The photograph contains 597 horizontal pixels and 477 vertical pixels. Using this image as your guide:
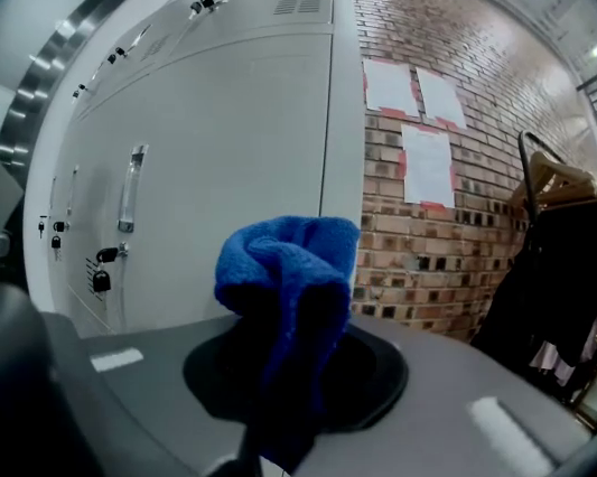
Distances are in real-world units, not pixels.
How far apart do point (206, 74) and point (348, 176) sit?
205 millimetres

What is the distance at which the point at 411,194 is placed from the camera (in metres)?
0.50

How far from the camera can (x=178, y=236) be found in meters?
0.14

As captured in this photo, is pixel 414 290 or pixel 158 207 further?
pixel 414 290

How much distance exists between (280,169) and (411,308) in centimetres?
65.2

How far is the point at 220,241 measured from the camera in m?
0.13

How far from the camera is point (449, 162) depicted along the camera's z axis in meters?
0.47

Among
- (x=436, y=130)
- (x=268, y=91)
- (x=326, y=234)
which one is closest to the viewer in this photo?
(x=326, y=234)

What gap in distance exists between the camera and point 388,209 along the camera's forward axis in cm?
51.9

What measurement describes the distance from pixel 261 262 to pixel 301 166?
0.276 ft

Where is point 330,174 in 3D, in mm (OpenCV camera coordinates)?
(24, -48, 120)

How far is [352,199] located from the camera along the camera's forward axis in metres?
0.12

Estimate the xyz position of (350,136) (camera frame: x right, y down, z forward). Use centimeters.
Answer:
(4.1, -8.1, 11.6)

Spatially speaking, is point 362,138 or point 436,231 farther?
point 436,231

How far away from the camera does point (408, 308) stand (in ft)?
1.72

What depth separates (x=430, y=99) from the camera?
18.24 inches

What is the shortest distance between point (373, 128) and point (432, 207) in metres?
0.36
